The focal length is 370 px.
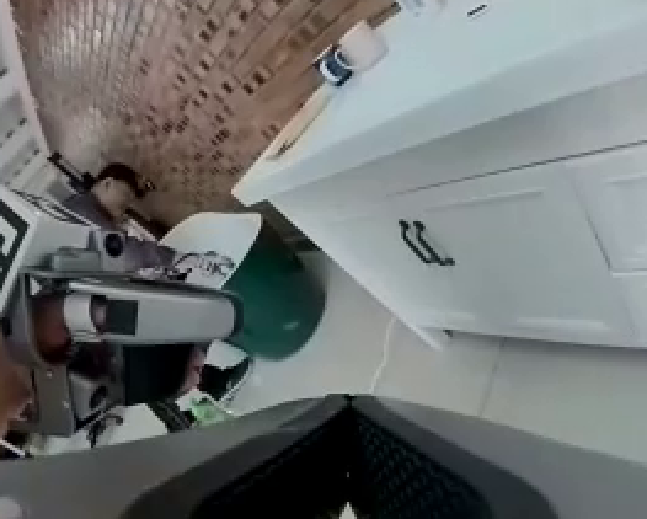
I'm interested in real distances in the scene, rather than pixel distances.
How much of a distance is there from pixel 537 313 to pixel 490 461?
0.74m

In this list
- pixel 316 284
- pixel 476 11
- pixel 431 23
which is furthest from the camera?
pixel 316 284

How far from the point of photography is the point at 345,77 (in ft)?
2.98

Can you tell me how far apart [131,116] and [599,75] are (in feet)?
8.59

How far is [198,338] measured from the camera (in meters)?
0.21

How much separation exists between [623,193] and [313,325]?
158.4 centimetres

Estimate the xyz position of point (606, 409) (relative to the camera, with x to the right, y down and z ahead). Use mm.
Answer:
(638, 362, 695)

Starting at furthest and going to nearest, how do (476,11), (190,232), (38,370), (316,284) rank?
(190,232) → (316,284) → (476,11) → (38,370)

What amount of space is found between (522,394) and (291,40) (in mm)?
1233

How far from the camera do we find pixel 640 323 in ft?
1.71

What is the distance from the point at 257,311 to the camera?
1.68 m

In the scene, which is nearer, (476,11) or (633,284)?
(633,284)

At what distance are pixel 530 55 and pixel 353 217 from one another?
50.8cm

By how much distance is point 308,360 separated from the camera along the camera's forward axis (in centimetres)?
170.8

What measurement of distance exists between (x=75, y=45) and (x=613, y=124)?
8.465ft

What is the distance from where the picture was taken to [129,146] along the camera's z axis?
273.3 cm

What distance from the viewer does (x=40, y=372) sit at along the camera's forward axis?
204 millimetres

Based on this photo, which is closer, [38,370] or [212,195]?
[38,370]

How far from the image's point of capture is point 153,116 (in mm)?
2044

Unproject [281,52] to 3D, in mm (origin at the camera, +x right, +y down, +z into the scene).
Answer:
(-148, -676, 1115)

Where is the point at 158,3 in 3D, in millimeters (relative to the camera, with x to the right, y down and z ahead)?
(-655, -960, 1185)

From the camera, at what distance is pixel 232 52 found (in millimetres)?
1237

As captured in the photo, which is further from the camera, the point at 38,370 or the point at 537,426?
the point at 537,426
